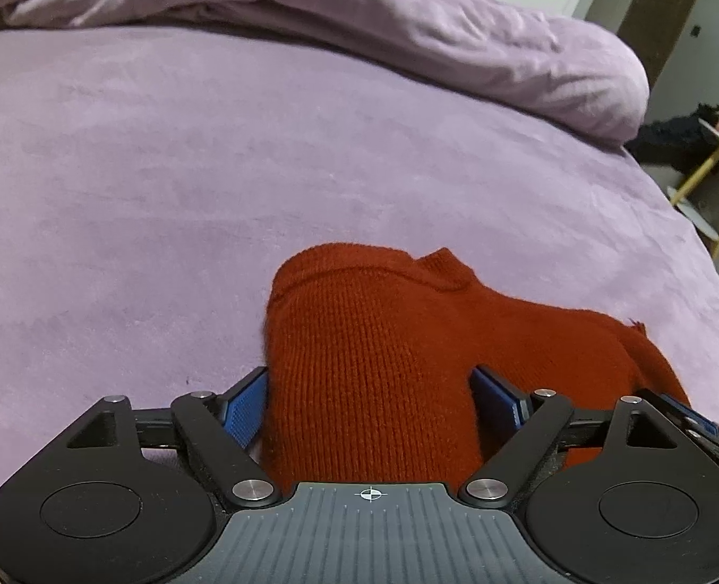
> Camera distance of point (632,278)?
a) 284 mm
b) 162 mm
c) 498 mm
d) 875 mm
a)
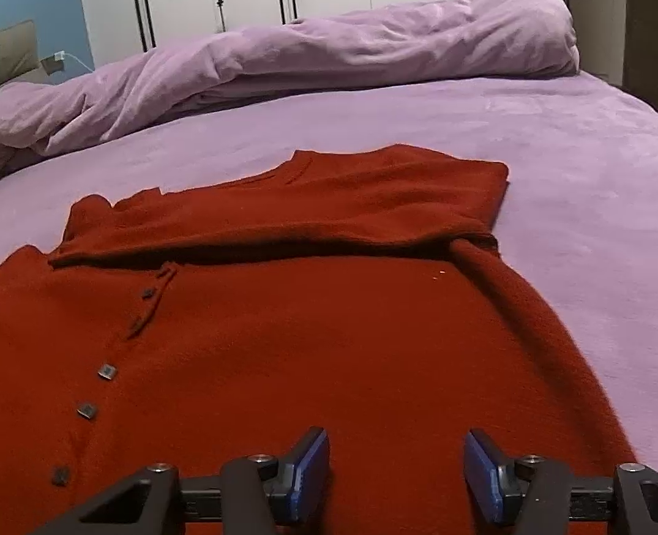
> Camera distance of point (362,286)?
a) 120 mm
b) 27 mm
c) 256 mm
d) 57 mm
c)
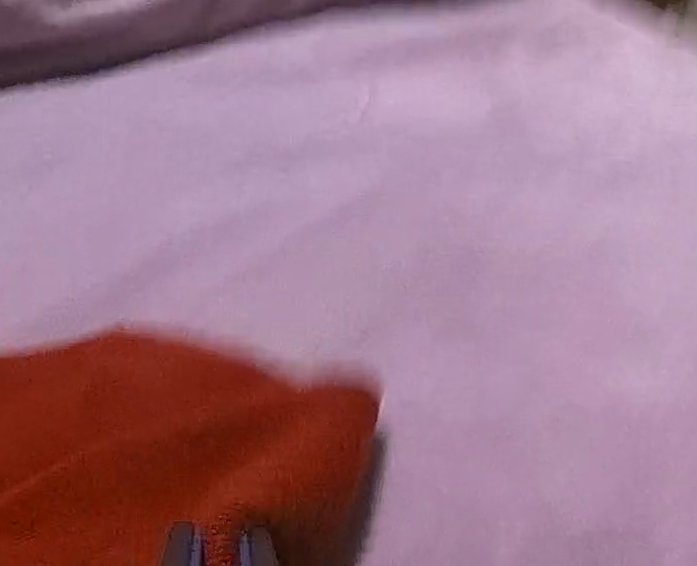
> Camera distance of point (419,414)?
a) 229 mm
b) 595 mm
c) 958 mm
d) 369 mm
a)
